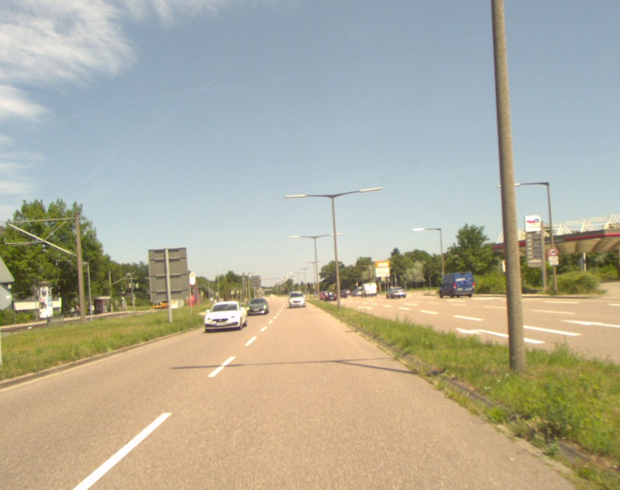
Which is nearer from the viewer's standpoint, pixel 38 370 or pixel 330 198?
pixel 38 370

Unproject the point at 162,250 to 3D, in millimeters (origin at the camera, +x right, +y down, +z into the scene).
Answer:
(-9122, 413, 28336)

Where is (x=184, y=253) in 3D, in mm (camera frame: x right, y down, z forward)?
(-7799, 609, 28390)

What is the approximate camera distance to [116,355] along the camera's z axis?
14.0 meters

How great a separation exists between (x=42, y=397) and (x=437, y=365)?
24.5ft

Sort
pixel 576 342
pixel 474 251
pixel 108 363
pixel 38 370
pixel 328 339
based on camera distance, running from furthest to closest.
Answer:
pixel 474 251
pixel 328 339
pixel 108 363
pixel 576 342
pixel 38 370

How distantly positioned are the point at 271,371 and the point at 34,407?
4.62m

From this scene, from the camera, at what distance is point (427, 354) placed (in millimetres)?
9715

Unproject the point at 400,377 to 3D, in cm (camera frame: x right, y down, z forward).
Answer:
(172, 254, 865)

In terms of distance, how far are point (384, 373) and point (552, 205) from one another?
32.0 m

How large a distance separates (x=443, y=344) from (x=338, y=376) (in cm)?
380

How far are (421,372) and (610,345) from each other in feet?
19.0

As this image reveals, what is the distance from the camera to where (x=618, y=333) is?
13.1m

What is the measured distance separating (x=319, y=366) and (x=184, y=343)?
9167 mm

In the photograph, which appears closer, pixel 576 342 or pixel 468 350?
pixel 468 350

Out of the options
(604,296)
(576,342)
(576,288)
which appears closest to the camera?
(576,342)

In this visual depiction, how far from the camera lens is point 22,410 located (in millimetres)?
7155

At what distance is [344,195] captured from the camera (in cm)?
3528

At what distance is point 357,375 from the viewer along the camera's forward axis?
9068 mm

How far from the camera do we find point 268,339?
57.0ft

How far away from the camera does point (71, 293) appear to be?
61.8m

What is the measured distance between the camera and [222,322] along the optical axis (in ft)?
71.1

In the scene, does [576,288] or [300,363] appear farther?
[576,288]
